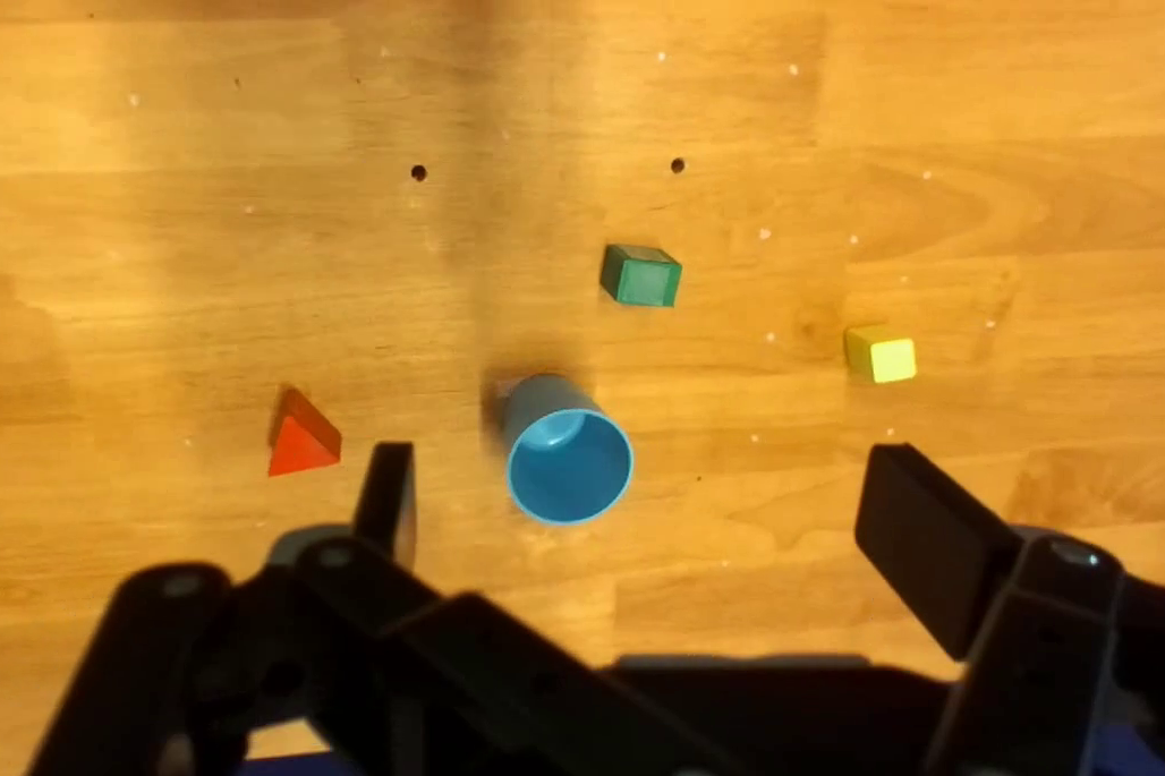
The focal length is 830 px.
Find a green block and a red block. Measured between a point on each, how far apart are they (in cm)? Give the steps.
Green block: at (643, 278), depth: about 52.6 cm
Red block: at (305, 435), depth: about 53.8 cm
Difference across the image: about 23.8 cm
Depth difference = 53.8 - 52.6 = 1.2 cm
Total distance = sqrt(difference across the image^2 + depth difference^2) = sqrt(23.8^2 + 1.2^2) = 23.8 cm
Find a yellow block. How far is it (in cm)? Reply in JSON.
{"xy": [882, 355], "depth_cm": 58.0}
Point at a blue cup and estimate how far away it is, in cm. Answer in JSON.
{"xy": [571, 467], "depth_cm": 58.6}
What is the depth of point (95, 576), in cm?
60.6
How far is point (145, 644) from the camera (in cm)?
9.4
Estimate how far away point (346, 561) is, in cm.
11.2
